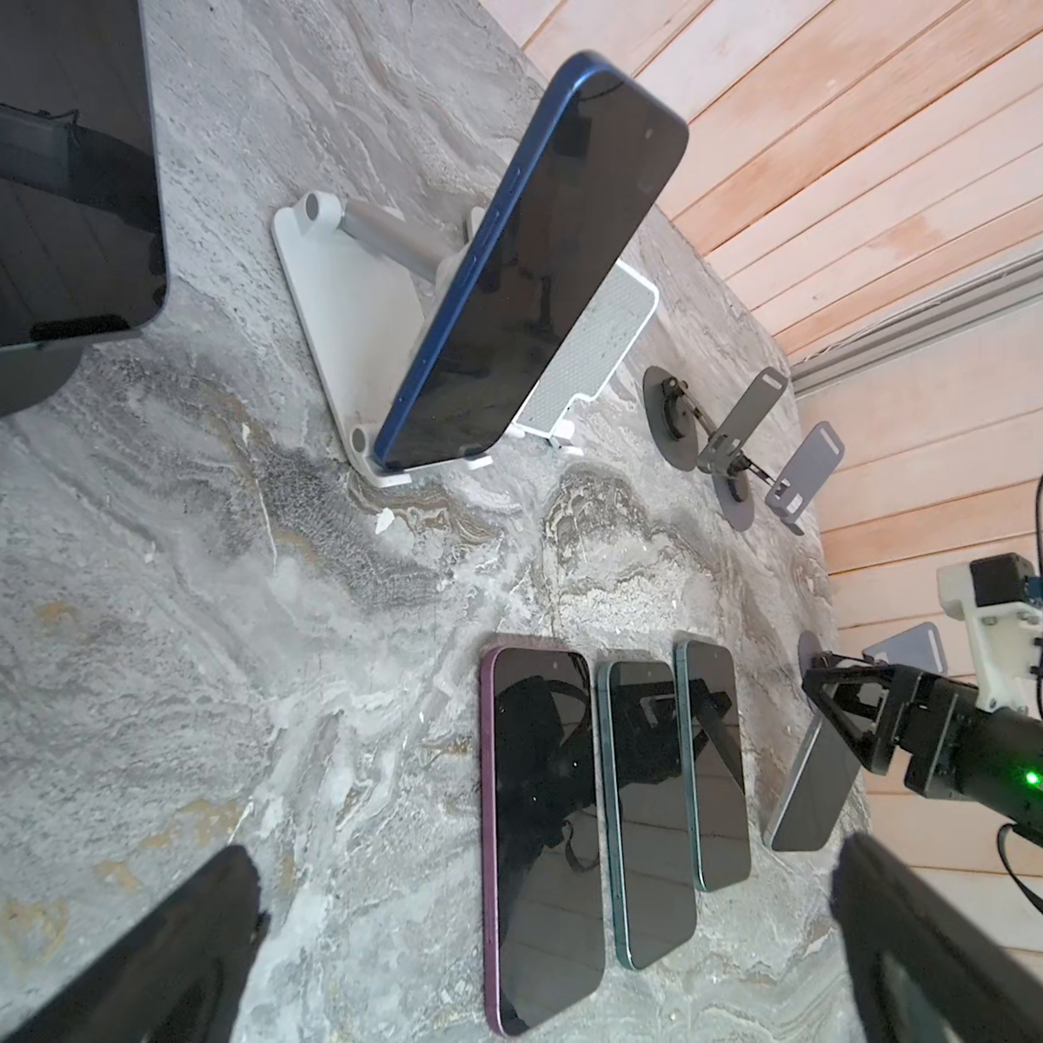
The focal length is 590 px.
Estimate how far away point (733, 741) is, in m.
0.421
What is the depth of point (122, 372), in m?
0.190
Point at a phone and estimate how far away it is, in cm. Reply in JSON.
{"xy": [604, 142], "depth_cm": 17.1}
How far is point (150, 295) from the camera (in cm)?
14.8
